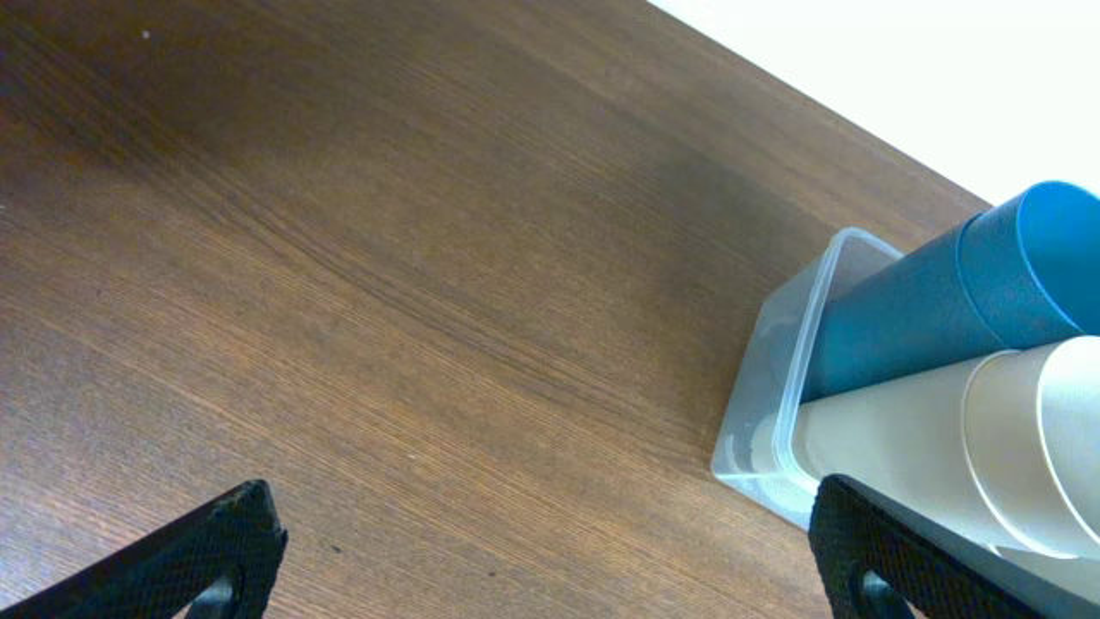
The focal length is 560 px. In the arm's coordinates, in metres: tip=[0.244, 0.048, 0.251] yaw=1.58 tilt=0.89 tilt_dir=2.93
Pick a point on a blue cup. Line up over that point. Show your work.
Blue cup: at (990, 291)
Where the gripper would land: (430, 535)
Gap right in the image ≈ 0.242 m
Gap up in the image ≈ 0.108 m
Image right, in the arm's axes = (cos(yaw), sin(yaw)) = (cos(1.58), sin(1.58)) = (-0.009, 1.000)
Image up, in the arm's axes = (-sin(yaw), cos(yaw)) = (-1.000, -0.009)
Move = gap right × image right + gap up × image up = 0.242 × (-0.009, 1.000) + 0.108 × (-1.000, -0.009) = (-0.110, 0.241) m
Target = tip + move = (0.244, 0.048) + (-0.110, 0.241) = (0.134, 0.289) m
Distance to move = √((-0.110)² + 0.241²) = 0.265 m
Lined up to begin with (within 0.02 m)? 0.265 ≥ 0.02, so no
